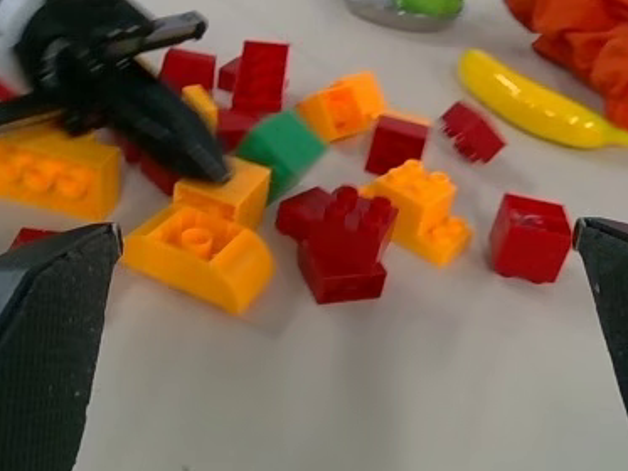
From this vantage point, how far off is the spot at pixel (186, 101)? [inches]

It's about 11.8 in away.

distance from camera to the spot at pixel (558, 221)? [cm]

Roughly 31.7 cm.

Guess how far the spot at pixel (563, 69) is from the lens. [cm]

61.9 cm, roughly.

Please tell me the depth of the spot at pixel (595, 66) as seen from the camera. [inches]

It's 20.3 in away.

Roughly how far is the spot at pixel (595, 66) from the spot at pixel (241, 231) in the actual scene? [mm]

Looks like 369 mm.

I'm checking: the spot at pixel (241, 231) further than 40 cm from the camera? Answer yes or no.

No

